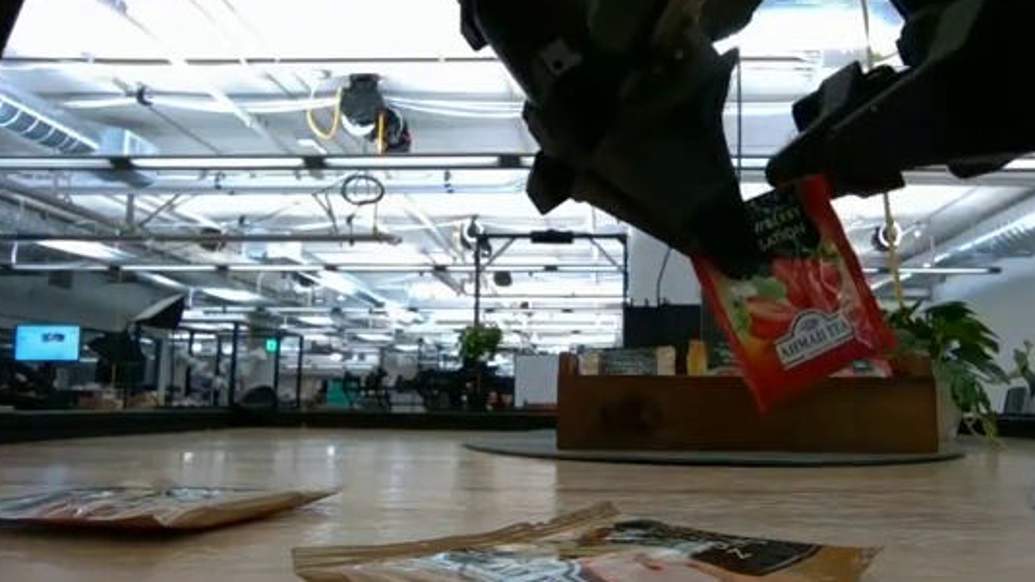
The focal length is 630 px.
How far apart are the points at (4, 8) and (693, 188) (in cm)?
42.2
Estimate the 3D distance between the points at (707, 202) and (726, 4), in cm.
8.9
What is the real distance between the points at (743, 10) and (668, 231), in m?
0.104
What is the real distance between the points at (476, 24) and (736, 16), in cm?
10.9
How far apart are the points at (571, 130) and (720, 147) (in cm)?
5.9
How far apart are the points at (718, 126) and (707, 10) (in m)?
0.064
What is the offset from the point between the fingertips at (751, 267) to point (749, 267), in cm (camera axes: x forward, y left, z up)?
-0.5, 0.2, -0.1
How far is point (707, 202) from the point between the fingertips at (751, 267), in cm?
3.3
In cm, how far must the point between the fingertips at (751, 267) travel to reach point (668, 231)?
3.5
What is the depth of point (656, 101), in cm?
20.3
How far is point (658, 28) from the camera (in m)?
0.188
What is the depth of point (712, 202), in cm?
22.9
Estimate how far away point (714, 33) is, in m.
0.274
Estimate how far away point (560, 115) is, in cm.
25.0
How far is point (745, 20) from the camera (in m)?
0.268
